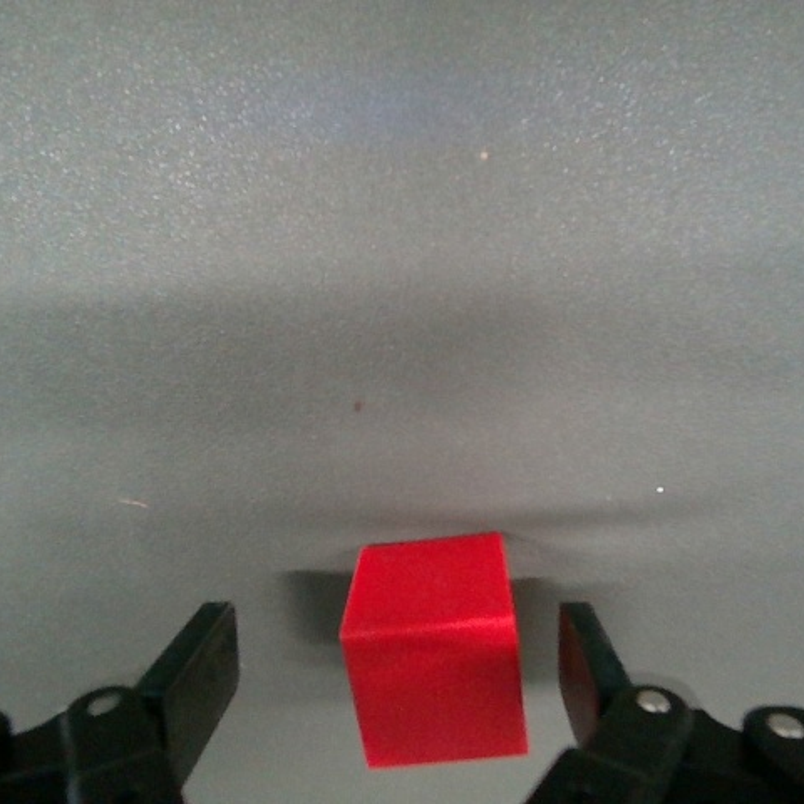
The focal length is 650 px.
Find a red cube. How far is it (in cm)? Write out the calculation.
Pixel: (436, 645)
Edge pixels: (418, 541), (443, 762)
Span in the image = sqrt((443 - 418)^2 + (762 - 541)^2) = 222 px
Actual span: about 4.7 cm
Distance from the camera = focal length * actual span / span in the image = 650 * 4.7 / 222 = 13.8 cm
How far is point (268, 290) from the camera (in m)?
0.14
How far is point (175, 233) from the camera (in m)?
0.14
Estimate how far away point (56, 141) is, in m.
0.14
